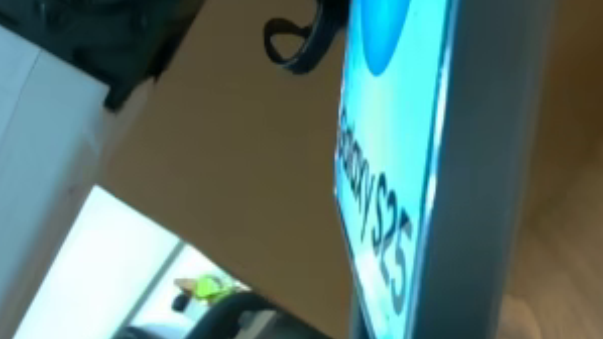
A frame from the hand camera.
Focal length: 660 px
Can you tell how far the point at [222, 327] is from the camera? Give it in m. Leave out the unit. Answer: 2.330
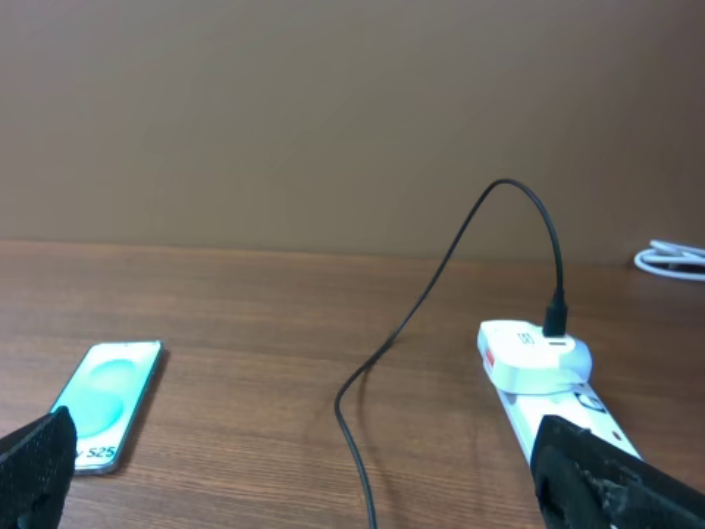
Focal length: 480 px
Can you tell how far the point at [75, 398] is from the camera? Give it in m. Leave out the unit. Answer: 0.355
